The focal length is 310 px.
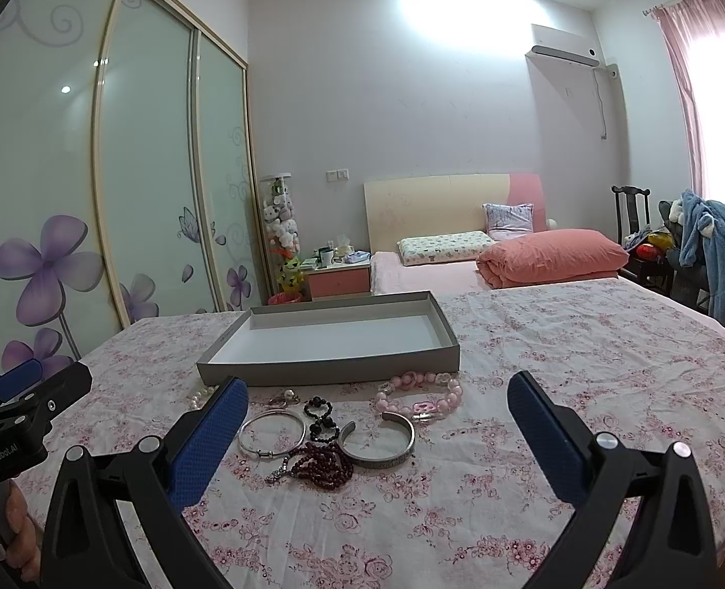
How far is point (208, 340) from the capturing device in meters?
0.511

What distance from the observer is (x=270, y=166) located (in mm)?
2313

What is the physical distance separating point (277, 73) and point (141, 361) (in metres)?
2.562

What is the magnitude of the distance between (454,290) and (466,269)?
14.18 inches

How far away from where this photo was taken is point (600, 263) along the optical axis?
1.132 metres

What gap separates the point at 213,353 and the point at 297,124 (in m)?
2.332

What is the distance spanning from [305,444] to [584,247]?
1.445 m

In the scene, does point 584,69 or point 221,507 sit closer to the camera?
point 221,507

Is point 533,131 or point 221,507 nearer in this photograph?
point 221,507

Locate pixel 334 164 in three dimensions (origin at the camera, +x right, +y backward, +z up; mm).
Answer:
(-226, -2300, 1012)

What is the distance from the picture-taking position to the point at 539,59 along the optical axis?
6.173 ft

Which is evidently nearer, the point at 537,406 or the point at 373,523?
the point at 537,406

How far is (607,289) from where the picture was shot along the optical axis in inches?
19.34

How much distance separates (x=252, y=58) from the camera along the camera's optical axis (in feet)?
6.609

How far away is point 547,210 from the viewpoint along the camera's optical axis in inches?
90.50

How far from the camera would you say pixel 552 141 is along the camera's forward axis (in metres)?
2.121

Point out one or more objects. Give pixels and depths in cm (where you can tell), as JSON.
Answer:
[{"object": "dark red bead string", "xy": [323, 466]}, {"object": "silver bangle", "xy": [272, 430]}, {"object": "chunky pink bead bracelet", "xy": [422, 396]}, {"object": "black strand", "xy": [320, 418]}, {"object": "wide silver cuff", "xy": [377, 444], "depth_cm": 25.3}, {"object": "tray", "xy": [328, 368], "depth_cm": 34.2}]

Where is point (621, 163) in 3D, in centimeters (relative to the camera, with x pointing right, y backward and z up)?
(254.9, -209.8, 129.4)
